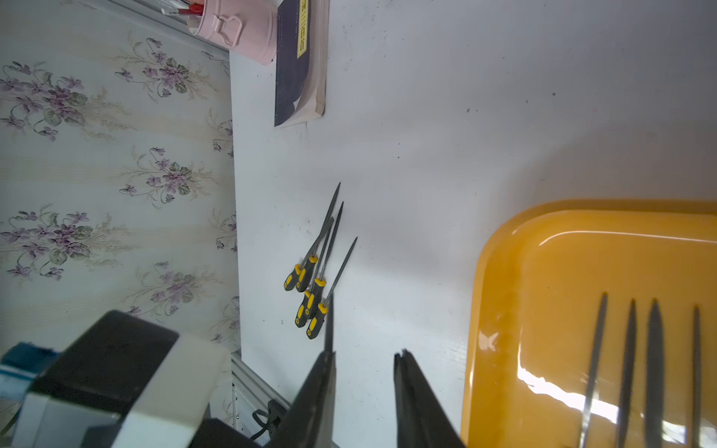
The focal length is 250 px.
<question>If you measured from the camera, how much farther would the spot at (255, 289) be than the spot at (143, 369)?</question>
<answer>445 mm</answer>
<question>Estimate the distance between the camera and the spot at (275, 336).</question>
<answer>466 mm</answer>
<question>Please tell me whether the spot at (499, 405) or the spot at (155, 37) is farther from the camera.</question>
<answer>the spot at (155, 37)</answer>
